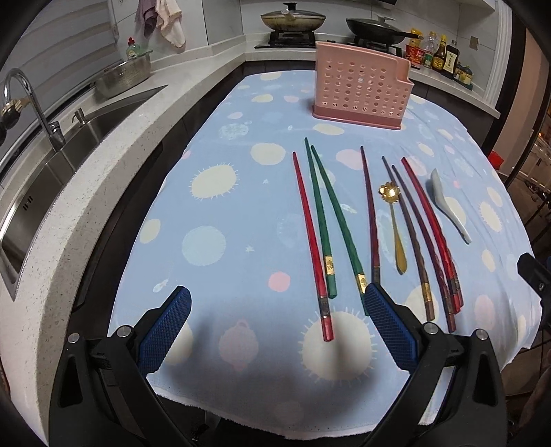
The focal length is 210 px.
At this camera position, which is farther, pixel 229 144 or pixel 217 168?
pixel 229 144

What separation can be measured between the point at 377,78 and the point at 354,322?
14.27 inches

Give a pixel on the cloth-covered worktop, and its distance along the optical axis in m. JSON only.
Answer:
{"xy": [220, 241], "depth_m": 0.211}

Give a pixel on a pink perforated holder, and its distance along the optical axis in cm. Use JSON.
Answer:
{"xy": [362, 89], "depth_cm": 29.0}

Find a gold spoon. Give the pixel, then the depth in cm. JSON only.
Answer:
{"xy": [394, 224], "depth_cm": 21.6}

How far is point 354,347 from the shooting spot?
146mm

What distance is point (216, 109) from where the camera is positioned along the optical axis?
1.312 feet

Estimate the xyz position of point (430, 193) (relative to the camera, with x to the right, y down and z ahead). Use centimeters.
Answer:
(22.1, -4.3, 24.3)

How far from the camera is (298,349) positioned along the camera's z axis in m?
0.148

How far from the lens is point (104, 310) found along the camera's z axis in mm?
182

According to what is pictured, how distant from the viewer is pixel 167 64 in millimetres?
637

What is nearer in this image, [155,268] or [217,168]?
[155,268]

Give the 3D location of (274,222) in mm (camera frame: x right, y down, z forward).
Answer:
(-2, -1, 223)

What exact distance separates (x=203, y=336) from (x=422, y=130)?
1.713 ft

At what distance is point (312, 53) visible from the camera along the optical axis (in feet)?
1.964

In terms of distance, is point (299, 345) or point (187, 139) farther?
point (187, 139)

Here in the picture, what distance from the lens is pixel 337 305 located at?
0.555ft

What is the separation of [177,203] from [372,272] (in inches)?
9.29

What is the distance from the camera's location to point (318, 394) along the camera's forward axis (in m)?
0.124

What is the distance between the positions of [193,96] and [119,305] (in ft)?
1.352

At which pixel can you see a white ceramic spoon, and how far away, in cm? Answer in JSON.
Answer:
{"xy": [439, 195], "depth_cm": 22.4}
